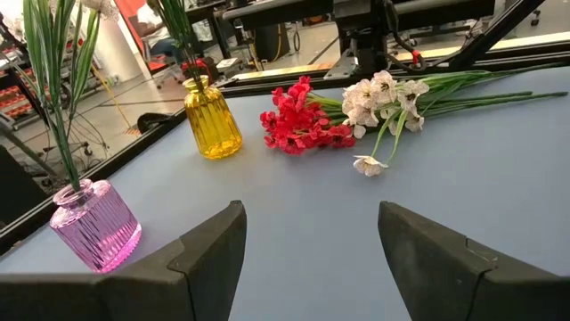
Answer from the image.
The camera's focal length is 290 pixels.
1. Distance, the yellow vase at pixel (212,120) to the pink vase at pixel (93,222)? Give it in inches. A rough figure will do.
7 inches
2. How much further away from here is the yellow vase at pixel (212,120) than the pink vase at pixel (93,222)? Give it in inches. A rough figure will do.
5 inches
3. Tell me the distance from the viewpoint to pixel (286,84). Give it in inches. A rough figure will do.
23 inches
